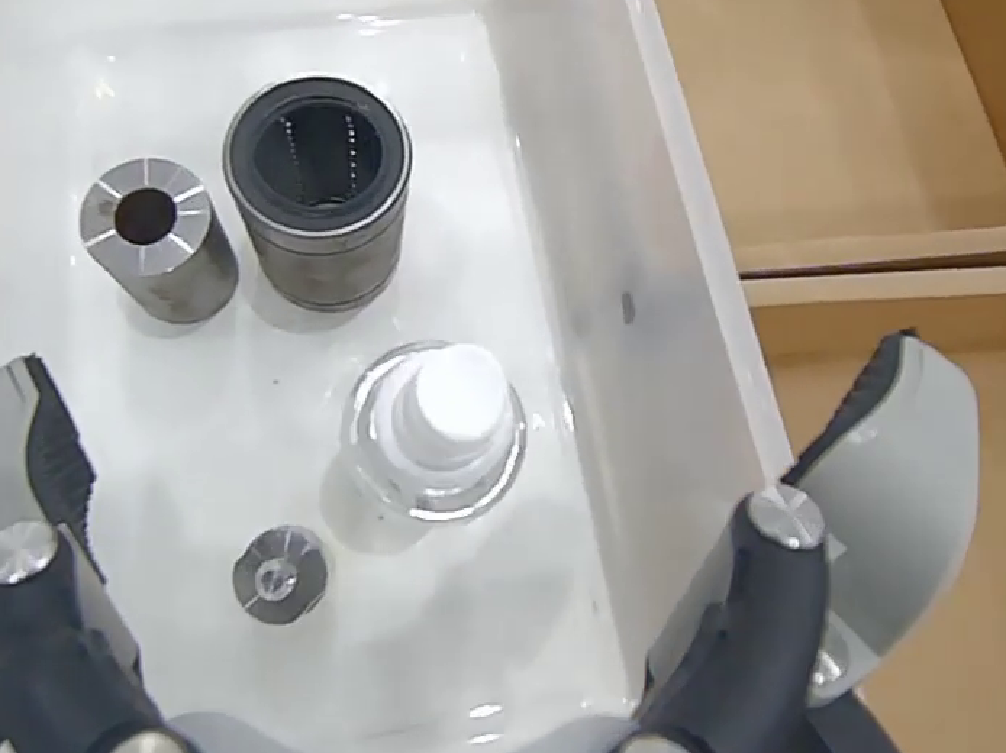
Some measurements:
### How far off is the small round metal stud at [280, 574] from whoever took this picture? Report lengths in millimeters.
180

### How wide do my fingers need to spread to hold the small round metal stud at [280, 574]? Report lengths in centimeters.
2.5

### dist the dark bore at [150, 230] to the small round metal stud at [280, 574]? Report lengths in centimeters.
10.9

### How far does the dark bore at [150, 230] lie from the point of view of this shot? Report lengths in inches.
8.3

